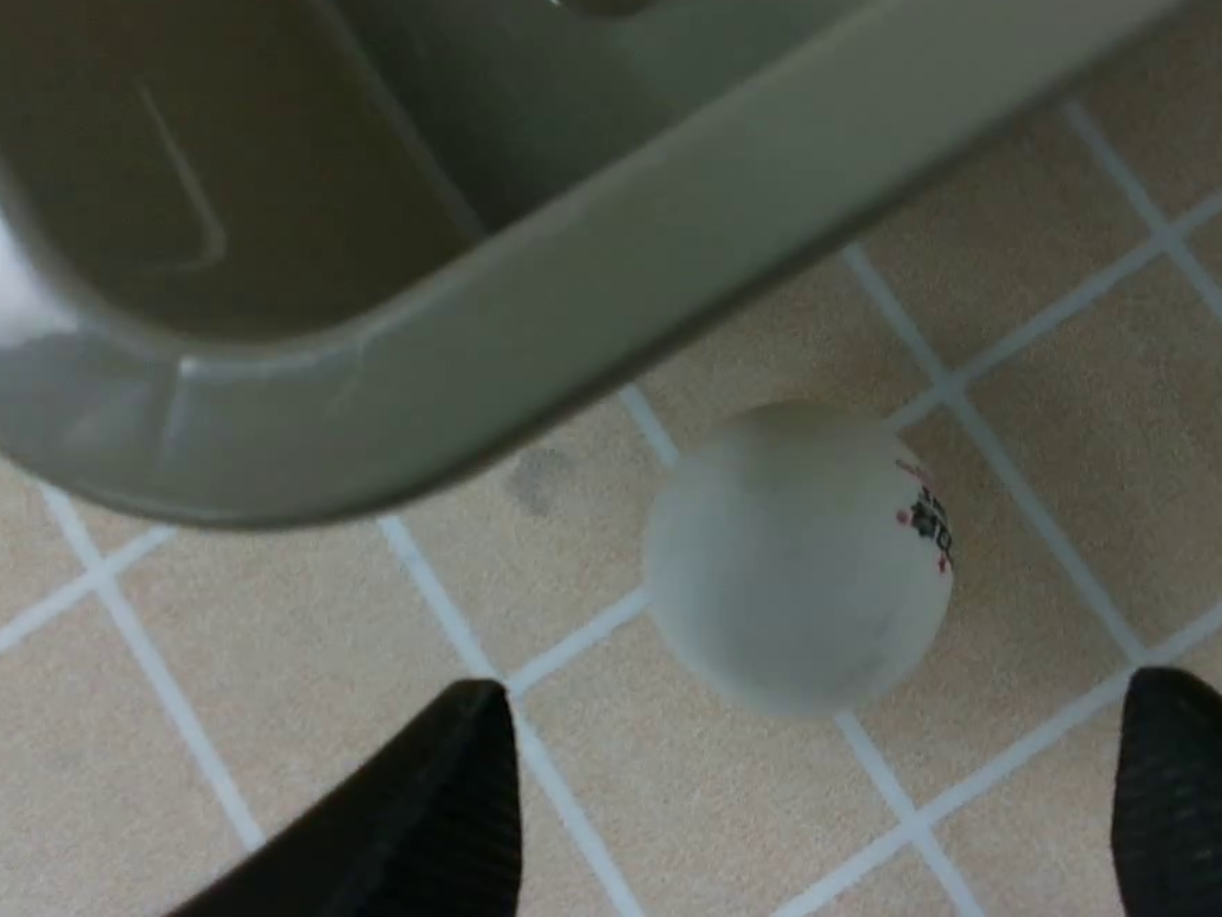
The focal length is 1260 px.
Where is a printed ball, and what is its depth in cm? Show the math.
Position in the image: (800, 559)
Edges: (799, 402), (799, 717)
Size in pixels = 717 - 402 = 315 px
Physical size ~ 3.8 cm
Depth = focal length * physical size / size in pixels = 1260 * 3.8 / 315 = 15.2 cm
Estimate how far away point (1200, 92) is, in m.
0.188
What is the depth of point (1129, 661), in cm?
17.9
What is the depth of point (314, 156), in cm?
16.2
